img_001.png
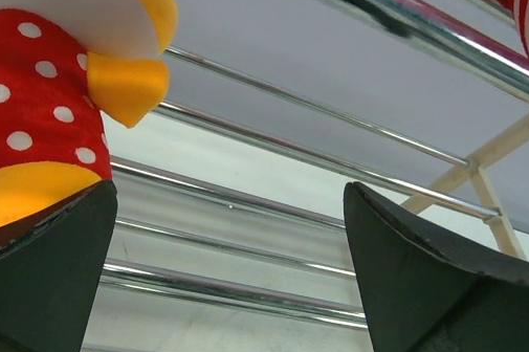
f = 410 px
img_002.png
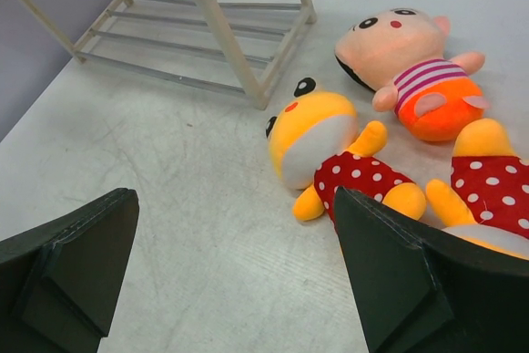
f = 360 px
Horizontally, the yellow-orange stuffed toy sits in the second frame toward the right.
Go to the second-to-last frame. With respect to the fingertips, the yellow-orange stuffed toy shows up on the left side of the frame.
